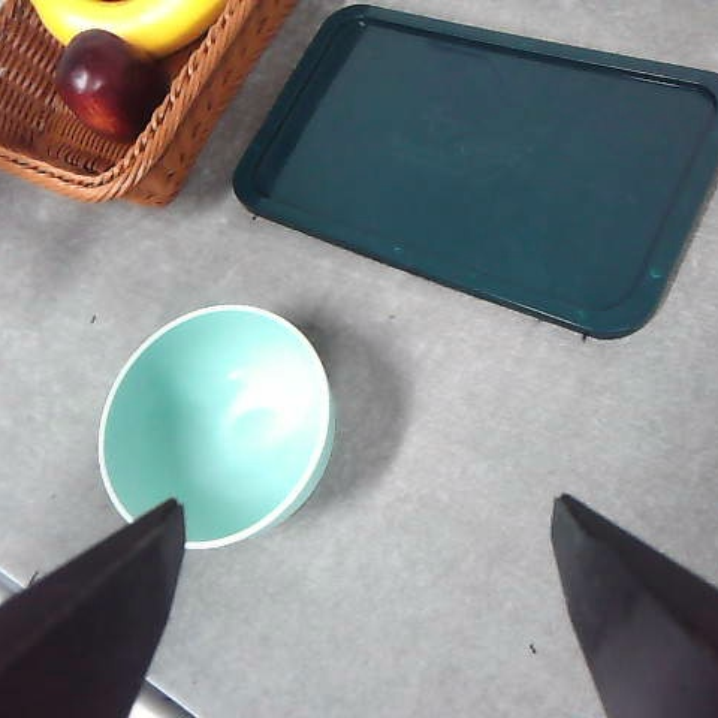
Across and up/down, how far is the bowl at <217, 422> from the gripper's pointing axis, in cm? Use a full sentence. Aligning the claw with the bowl at <217, 422> in the gripper's own frame takes 8.5cm left and 10.0cm down.
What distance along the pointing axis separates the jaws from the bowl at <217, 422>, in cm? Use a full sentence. The gripper's remaining advance to be level with the bowl at <217, 422> is 23.8cm.
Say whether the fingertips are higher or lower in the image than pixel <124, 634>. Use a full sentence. In the image, the fingertips appear higher than pixel <124, 634>.
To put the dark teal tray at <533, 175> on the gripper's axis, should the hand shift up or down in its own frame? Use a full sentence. In the gripper frame, the vertical direction toward the dark teal tray at <533, 175> is up.
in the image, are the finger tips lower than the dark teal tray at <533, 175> Yes.
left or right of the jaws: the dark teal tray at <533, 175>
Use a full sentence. The dark teal tray at <533, 175> is positioned to the gripper's right.
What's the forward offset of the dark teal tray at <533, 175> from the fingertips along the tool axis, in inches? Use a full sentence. The forward distance from the fingertips along the gripper's axis to the dark teal tray at <533, 175> is 11.2in.
